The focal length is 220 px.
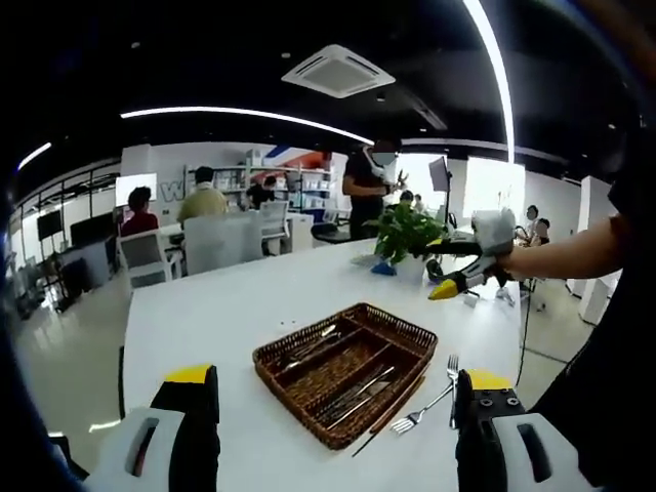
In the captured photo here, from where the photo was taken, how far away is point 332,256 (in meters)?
1.21

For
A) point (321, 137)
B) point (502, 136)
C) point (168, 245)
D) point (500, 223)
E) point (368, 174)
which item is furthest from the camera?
point (321, 137)

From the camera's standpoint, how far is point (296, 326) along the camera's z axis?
56.9 cm

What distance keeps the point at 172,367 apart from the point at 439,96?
4.06 metres

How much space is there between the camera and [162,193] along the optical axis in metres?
3.16

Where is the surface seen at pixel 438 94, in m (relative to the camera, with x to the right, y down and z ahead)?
(1.531, -2.667, 2.327)

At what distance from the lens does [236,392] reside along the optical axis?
0.33 meters

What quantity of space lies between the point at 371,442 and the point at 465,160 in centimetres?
582.4

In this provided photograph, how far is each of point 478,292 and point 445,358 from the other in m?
0.53

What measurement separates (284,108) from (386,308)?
406.8 centimetres

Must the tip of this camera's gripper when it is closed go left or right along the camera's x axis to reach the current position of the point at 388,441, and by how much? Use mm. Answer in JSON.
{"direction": "right", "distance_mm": 81}

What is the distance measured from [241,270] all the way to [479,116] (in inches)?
175.15

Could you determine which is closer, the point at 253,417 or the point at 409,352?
the point at 253,417

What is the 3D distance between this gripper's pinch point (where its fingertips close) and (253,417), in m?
0.30

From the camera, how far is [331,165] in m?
5.49

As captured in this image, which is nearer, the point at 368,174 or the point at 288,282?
the point at 288,282

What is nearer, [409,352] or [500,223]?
[500,223]

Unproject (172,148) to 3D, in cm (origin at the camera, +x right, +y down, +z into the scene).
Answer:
(-353.4, -248.1, 302.2)

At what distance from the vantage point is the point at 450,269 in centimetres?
110.4

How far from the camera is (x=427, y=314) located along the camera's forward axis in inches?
25.96

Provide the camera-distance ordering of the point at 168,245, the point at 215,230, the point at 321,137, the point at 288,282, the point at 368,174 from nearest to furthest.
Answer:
the point at 288,282 → the point at 215,230 → the point at 368,174 → the point at 168,245 → the point at 321,137

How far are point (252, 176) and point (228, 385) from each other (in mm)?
4928

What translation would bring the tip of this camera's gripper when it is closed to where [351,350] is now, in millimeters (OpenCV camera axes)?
(28, 146, 354)

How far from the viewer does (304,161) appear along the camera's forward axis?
5109 millimetres

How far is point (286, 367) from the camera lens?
15.88 inches

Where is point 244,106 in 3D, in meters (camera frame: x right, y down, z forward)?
(-1.694, -2.825, 2.778)

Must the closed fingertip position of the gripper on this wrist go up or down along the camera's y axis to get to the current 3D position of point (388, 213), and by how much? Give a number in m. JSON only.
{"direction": "up", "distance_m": 0.270}
